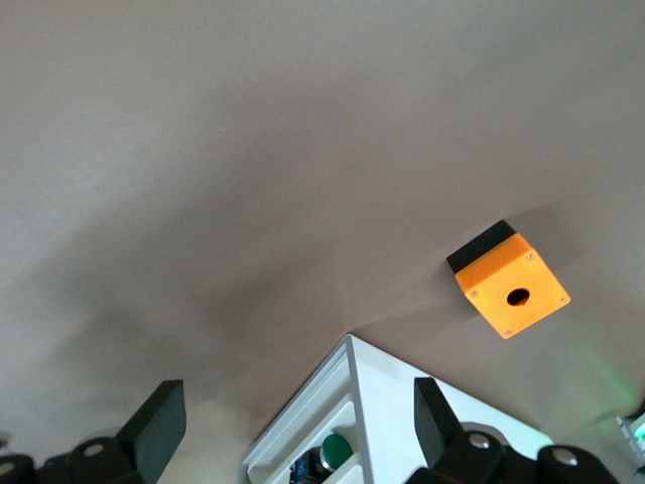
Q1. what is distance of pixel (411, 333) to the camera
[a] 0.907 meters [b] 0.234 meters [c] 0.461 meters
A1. [c]

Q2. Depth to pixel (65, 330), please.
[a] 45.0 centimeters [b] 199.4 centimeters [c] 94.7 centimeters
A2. [a]

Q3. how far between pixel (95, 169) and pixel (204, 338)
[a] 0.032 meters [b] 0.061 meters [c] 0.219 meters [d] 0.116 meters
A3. [c]

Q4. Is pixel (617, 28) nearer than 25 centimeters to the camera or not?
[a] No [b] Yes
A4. [a]

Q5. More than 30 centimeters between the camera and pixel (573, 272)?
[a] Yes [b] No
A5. [a]

